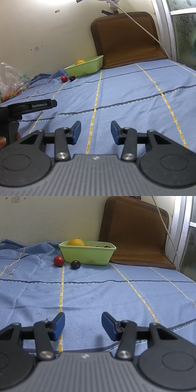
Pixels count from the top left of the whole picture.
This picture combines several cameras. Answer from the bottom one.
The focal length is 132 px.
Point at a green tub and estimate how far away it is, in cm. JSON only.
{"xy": [87, 254], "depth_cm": 36.7}
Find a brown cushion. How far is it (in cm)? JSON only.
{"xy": [137, 233], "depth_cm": 51.8}
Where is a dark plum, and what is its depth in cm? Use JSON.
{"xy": [75, 264], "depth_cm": 33.8}
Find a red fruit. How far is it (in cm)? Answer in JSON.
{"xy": [58, 261], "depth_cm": 34.2}
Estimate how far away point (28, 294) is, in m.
0.220
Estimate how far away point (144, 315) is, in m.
0.203
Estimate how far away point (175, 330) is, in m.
0.175
